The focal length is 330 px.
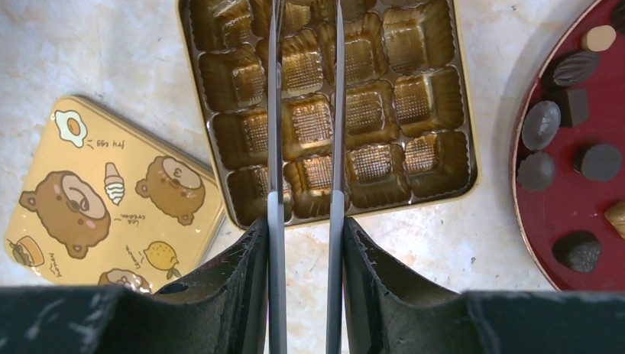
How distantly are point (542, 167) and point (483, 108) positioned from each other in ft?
0.20

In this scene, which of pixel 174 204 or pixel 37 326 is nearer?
pixel 37 326

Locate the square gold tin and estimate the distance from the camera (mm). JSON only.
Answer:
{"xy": [421, 100], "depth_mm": 238}

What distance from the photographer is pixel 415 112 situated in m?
0.24

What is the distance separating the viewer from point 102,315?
0.110 feet

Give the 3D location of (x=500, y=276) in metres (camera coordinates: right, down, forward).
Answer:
(0.166, 0.087, 0.285)

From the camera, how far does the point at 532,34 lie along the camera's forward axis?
0.25 m

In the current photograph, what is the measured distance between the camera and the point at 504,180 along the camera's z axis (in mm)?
271

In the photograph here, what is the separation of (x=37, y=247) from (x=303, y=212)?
0.28 meters

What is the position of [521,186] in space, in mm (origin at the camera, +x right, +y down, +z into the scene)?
(167, 8, 259)

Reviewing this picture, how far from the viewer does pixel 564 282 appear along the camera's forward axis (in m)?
0.27

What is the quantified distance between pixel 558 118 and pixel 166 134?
32.0cm

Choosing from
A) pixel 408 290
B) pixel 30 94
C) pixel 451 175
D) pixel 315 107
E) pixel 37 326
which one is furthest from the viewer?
pixel 30 94

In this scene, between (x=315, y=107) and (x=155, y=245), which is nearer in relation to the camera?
(x=315, y=107)

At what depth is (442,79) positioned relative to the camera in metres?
0.22

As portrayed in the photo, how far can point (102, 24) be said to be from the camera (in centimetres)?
29.1

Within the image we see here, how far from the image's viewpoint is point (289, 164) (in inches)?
10.27

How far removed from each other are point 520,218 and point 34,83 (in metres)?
0.44
